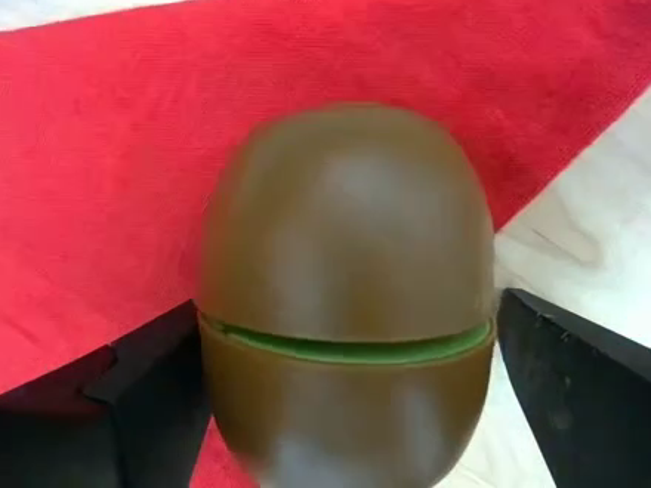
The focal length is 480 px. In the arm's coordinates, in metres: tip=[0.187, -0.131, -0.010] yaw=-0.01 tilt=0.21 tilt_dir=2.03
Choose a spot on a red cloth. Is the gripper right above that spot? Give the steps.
Red cloth: at (42, 138)
Spot straight below the gripper: (368, 310)
Offset right in the picture ≈ -0.069 m
Offset up in the picture ≈ 0.039 m
Picture right, in the arm's axes = (cos(yaw), sin(yaw)) = (cos(-0.01), sin(-0.01)) = (1.000, -0.010)
Picture up, in the arm's axes = (-sin(yaw), cos(yaw)) = (0.010, 1.000)
Move = offset right × picture right + offset up × picture up = -0.069 × (1.000, -0.010) + 0.039 × (0.010, 1.000) = (-0.069, 0.040) m
Target = tip + move = (0.187, -0.131) + (-0.069, 0.040) = (0.118, -0.091) m
Distance to move = √((-0.069)² + 0.040²) = 0.080 m
Lined up (within 0.02 m)? 0.080 ≥ 0.02, so no
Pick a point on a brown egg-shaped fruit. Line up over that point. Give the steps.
Brown egg-shaped fruit: at (346, 258)
Spot straight below the gripper: (368, 310)
Offset right in the picture ≈ -0.003 m
Offset up in the picture ≈ 0.021 m
Picture right, in the arm's axes = (cos(yaw), sin(yaw)) = (cos(-0.01), sin(-0.01)) = (1.000, -0.010)
Picture up, in the arm's axes = (-sin(yaw), cos(yaw)) = (0.010, 1.000)
Move = offset right × picture right + offset up × picture up = -0.003 × (1.000, -0.010) + 0.021 × (0.010, 1.000) = (-0.003, 0.021) m
Target = tip + move = (0.187, -0.131) + (-0.003, 0.021) = (0.184, -0.110) m
Distance to move = √((-0.003)² + 0.021²) = 0.021 m
Lined up before the move (within 0.02 m)? 0.021 ≥ 0.02, so no
